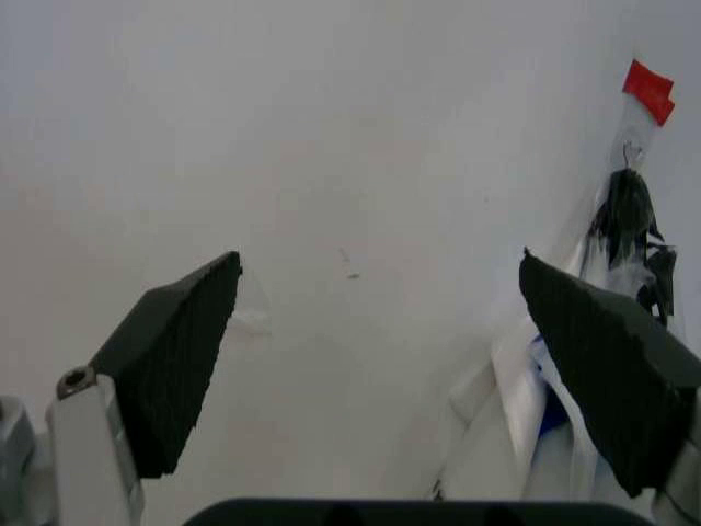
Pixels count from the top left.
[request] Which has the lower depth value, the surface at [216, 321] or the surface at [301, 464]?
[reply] the surface at [216, 321]
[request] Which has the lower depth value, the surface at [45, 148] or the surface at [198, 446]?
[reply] the surface at [45, 148]
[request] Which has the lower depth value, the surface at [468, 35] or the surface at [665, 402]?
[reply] the surface at [665, 402]
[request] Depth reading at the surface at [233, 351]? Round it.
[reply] 15 inches
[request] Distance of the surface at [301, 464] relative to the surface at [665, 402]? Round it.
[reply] 15 inches
